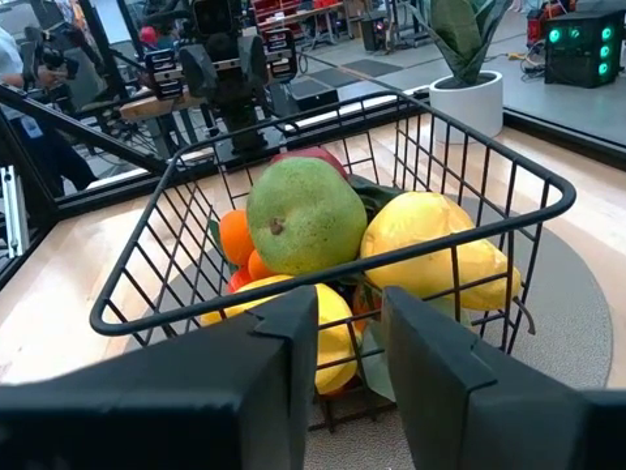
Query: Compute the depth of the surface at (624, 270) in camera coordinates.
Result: around 32.2 centimetres
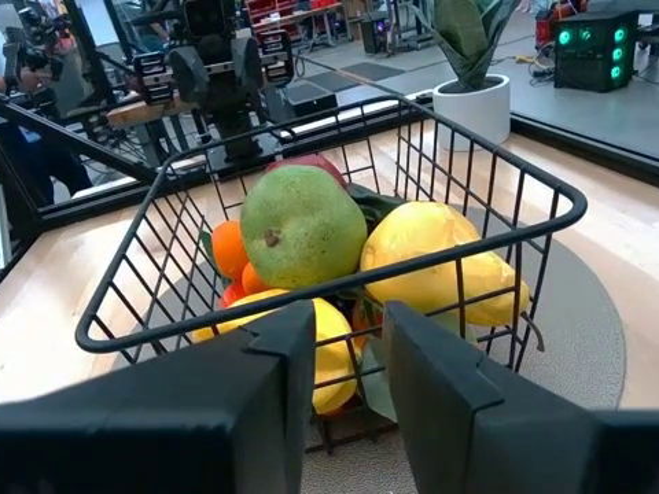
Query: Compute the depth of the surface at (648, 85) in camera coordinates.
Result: around 339.4 centimetres
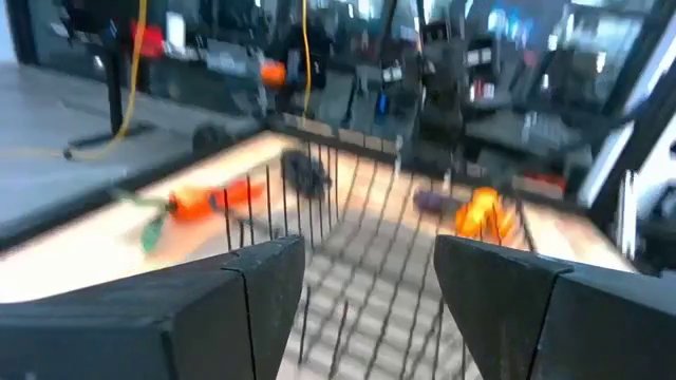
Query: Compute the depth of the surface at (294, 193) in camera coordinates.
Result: around 56.7 centimetres
